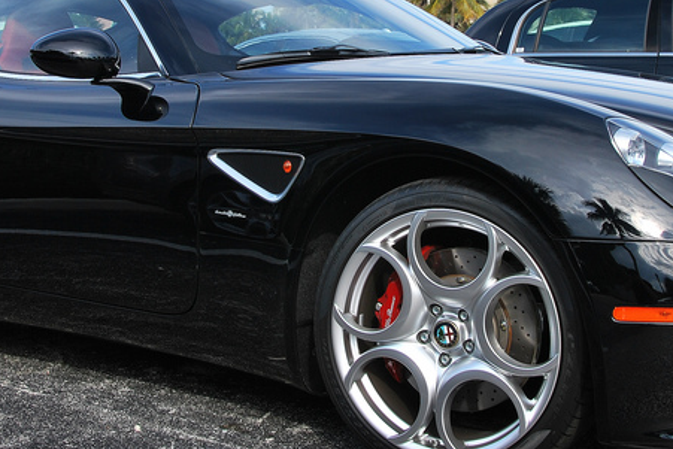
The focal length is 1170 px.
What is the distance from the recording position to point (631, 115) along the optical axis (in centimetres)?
263

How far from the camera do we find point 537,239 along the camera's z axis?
8.06 ft

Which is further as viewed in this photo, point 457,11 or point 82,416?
point 457,11

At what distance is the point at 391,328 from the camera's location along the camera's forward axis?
8.79 feet

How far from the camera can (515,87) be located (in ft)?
8.81

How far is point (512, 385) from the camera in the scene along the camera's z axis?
100.0 inches

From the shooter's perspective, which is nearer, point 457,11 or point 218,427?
point 218,427

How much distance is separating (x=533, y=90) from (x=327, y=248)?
24.4 inches

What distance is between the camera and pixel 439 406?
262 cm

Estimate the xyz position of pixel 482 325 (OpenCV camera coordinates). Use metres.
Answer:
(0.32, 0.22, 2.57)

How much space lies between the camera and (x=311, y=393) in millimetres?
2940

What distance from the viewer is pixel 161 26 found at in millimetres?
3331

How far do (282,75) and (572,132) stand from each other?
34.8 inches

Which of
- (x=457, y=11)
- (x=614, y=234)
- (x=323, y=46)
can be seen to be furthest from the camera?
(x=457, y=11)

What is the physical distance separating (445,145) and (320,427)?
2.95ft

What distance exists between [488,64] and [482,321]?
35.8 inches

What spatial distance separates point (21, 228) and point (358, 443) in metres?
1.23

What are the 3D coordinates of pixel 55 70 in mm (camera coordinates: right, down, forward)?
(-779, -429, 3269)

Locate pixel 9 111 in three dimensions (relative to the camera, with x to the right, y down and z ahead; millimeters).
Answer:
(-981, -343, 3547)

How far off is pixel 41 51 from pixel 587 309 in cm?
167

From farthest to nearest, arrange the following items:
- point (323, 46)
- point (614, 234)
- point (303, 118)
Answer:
point (323, 46)
point (303, 118)
point (614, 234)

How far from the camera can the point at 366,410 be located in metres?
2.73

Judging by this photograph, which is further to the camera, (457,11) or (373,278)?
(457,11)
